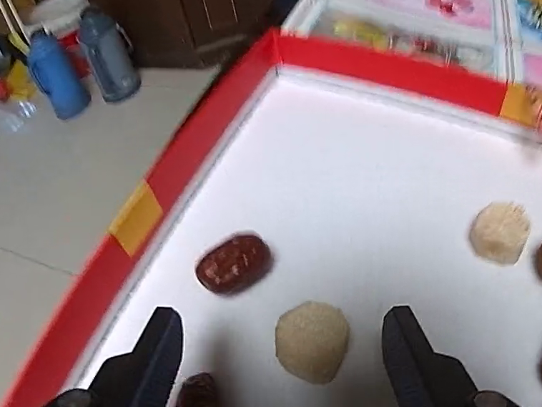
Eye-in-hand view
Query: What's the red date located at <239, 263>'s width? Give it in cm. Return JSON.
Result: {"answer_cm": 1.8}
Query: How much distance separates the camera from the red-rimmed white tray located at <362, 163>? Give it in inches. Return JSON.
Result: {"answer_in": 7.6}
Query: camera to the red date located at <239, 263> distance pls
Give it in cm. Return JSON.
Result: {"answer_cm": 15.2}
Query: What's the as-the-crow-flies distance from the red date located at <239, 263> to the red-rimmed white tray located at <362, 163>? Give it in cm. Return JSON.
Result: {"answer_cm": 7.6}
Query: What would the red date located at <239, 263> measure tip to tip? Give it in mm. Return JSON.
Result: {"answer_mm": 27}
